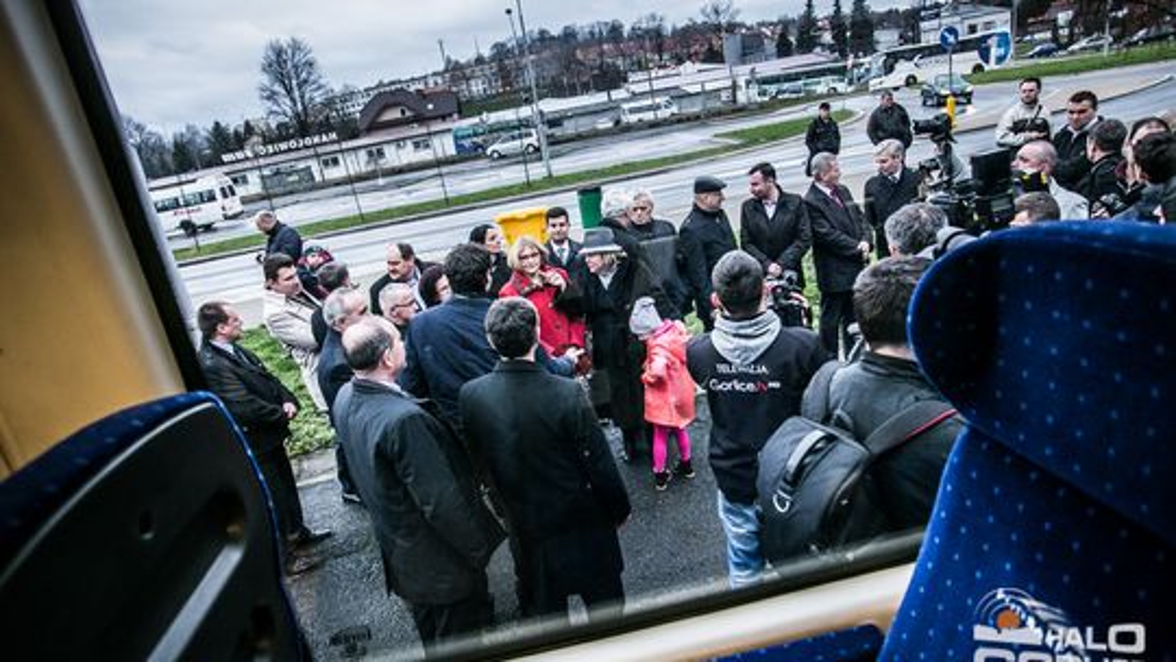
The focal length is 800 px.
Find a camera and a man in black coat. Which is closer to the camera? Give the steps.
Camera: at (978, 194), depth ~ 457.3 cm
Man in black coat: at (417, 491), depth ~ 349.7 cm
Comparison: 349.7 < 457.3
Answer: man in black coat
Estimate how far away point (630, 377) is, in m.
5.640
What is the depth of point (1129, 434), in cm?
177.5
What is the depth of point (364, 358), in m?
3.613
